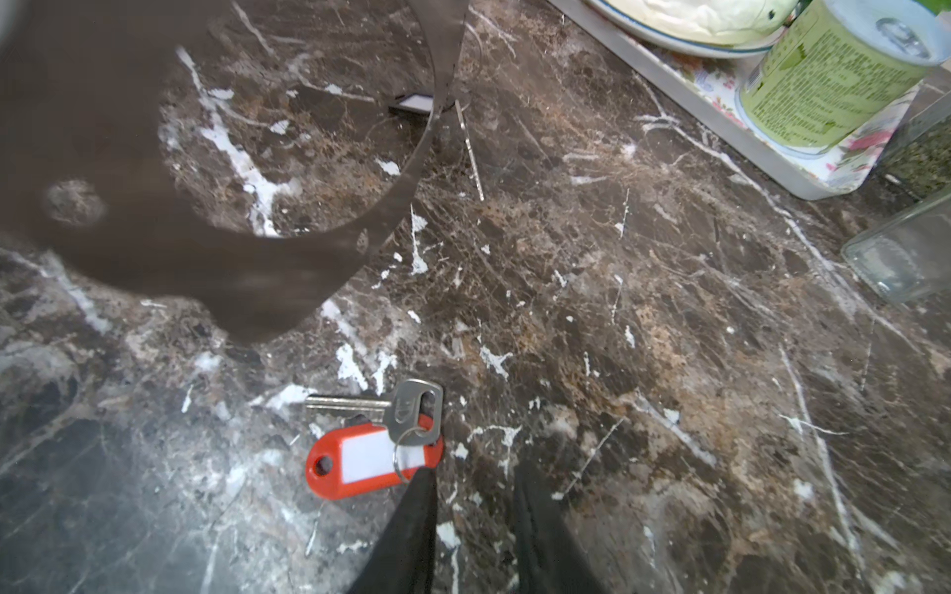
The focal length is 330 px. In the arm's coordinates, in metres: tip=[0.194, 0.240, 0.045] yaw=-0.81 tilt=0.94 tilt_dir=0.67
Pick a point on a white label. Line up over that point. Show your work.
White label: at (414, 102)
Going straight down, the gripper lands at: (459, 480)
Offset right in the picture ~ -0.031 m
Offset up in the picture ~ 0.186 m
Picture right, in the arm's axes = (cos(yaw), sin(yaw)) = (cos(-0.81), sin(-0.81)) = (0.689, -0.724)
Picture up, in the arm's axes = (-sin(yaw), cos(yaw)) = (0.724, 0.689)
Move = offset right * picture right + offset up * picture up = -0.031 * (0.689, -0.724) + 0.186 * (0.724, 0.689) = (0.113, 0.151) m
Goal = tip + move = (0.194, 0.240) + (0.113, 0.151) = (0.307, 0.391) m
Length of the move = sqrt(0.113**2 + 0.151**2) = 0.189 m
Lined up to begin with (within 0.02 m)? 0.189 >= 0.02, so no
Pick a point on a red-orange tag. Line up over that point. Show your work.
Red-orange tag: at (372, 457)
Going straight down, the gripper lands at: (459, 480)
Offset right in the picture ~ -0.033 m
Offset up in the picture ~ 0.008 m
Picture right, in the arm's axes = (cos(yaw), sin(yaw)) = (cos(-0.81), sin(-0.81)) = (0.689, -0.724)
Picture up, in the arm's axes = (-sin(yaw), cos(yaw)) = (0.724, 0.689)
Move = offset right * picture right + offset up * picture up = -0.033 * (0.689, -0.724) + 0.008 * (0.724, 0.689) = (-0.017, 0.029) m
Goal = tip + move = (0.194, 0.240) + (-0.017, 0.029) = (0.177, 0.269) m
Length of the move = sqrt((-0.017)**2 + 0.029**2) = 0.034 m
Lined up to begin with (within 0.02 m)? 0.034 >= 0.02, so no
